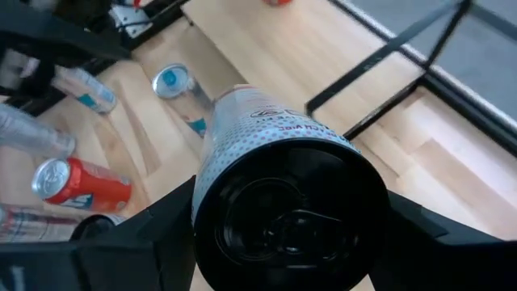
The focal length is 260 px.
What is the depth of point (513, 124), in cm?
33.7
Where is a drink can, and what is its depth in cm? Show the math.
Location: (76, 184)
Endpoints: (77, 208), (85, 162)
Apparent size = sqrt((85 - 77)**2 + (208 - 162)**2) = 47 px
True size ~ 6.3 cm
Depth = focal length * true size / apparent size = 260 * 6.3 / 47 = 34.9 cm
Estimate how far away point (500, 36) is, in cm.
127.6
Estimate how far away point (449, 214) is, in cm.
32.9
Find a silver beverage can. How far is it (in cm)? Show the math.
Location: (176, 87)
Endpoints: (175, 110), (199, 85)
Apparent size = sqrt((199 - 175)**2 + (110 - 85)**2) = 35 px
True size ~ 4.6 cm
Depth = focal length * true size / apparent size = 260 * 4.6 / 35 = 34.2 cm
